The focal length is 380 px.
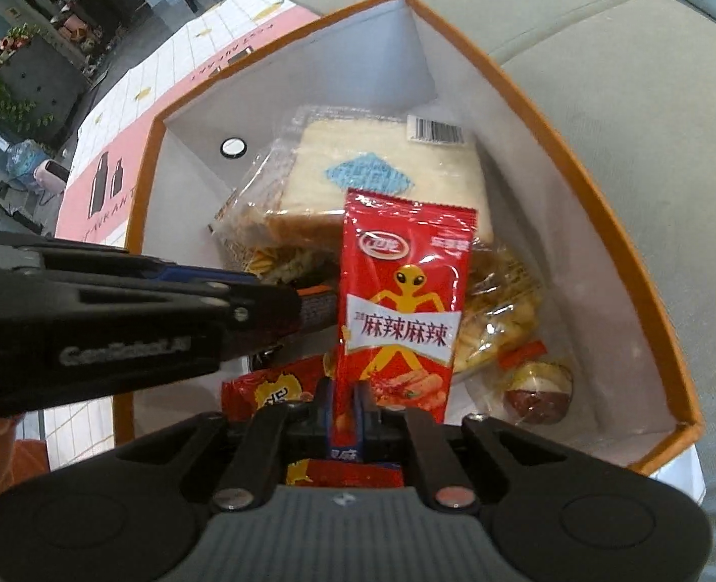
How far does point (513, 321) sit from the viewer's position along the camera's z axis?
0.600 feet

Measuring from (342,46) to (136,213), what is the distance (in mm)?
182

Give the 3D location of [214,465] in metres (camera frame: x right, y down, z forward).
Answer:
(-0.031, 0.037, 0.071)

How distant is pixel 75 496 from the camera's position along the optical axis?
4.4 centimetres

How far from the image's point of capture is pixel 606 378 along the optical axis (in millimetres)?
138

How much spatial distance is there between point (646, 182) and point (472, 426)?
24.3 cm

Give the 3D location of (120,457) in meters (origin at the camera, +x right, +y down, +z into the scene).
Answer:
(-0.048, 0.034, 0.061)

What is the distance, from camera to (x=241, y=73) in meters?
0.24

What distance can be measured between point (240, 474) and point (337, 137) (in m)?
0.20

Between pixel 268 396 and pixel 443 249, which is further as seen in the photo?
pixel 268 396

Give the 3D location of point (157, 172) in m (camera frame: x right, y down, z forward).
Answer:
(-0.140, -0.084, 0.230)

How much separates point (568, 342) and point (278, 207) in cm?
16.7

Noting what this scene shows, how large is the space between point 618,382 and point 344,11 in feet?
0.88

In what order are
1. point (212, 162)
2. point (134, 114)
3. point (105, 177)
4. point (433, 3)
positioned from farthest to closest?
point (134, 114) > point (105, 177) > point (433, 3) > point (212, 162)

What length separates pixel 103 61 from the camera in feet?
10.02

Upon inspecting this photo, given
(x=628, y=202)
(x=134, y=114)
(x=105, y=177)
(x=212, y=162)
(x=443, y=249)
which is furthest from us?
(x=134, y=114)

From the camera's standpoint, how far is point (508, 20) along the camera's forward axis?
0.32m

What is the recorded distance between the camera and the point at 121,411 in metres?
0.14

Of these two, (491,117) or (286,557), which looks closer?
(286,557)

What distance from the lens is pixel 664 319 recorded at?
8.6cm

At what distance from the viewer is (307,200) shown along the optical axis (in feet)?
0.62

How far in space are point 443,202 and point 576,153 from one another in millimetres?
140

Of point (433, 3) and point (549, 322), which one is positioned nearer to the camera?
point (549, 322)
